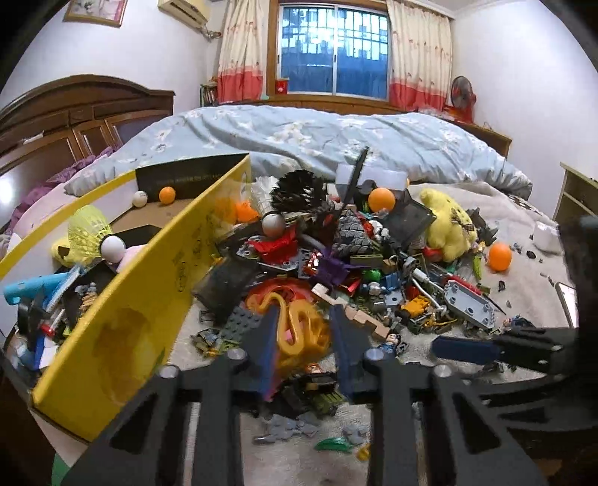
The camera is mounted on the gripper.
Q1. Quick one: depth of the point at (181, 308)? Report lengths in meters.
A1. Close to 0.180 meters.

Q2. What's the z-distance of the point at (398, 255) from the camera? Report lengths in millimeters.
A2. The depth is 218 millimeters.

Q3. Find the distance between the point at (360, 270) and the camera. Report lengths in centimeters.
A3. It's roughly 22.1 centimeters from the lens.

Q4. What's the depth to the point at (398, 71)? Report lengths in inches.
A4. About 73.3 inches.

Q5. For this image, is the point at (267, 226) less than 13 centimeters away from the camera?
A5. no

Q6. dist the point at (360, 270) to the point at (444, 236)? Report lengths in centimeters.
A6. About 10.7 centimeters apart.

